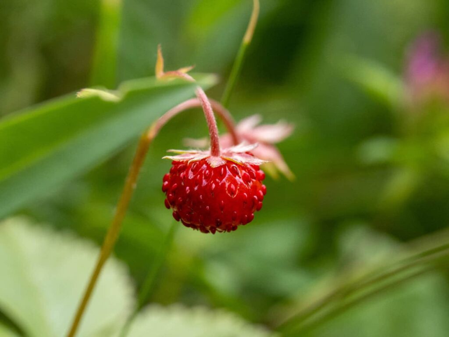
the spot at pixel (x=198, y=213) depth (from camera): 3.9 inches
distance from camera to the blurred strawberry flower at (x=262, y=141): 4.6 inches
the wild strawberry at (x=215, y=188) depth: 3.8 inches
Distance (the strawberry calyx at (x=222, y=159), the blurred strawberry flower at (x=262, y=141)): 0.7 inches
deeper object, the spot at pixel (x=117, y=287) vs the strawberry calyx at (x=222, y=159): The spot at pixel (x=117, y=287)
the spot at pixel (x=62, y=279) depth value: 5.6 inches
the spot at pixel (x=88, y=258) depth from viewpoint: 5.7 inches
